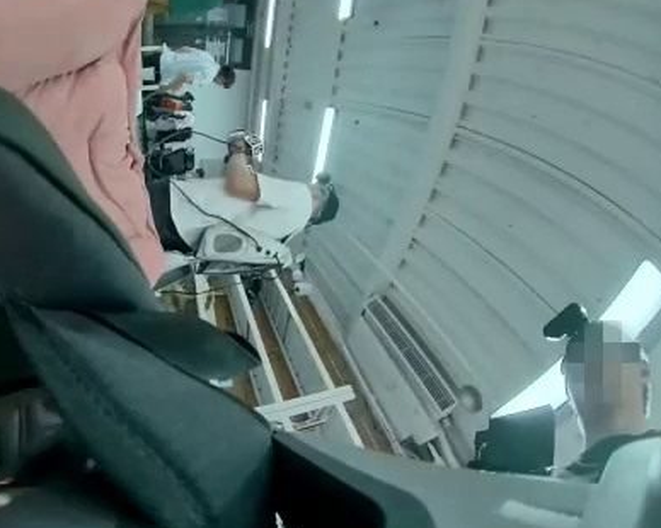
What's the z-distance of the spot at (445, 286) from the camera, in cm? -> 227.1 centimeters
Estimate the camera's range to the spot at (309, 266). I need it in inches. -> 174.8 inches
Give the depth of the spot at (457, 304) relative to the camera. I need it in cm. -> 216.3 centimeters
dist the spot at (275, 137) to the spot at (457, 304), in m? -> 4.788 meters
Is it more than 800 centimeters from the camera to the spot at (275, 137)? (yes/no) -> No
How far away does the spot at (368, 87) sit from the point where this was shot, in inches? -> 111.8 inches
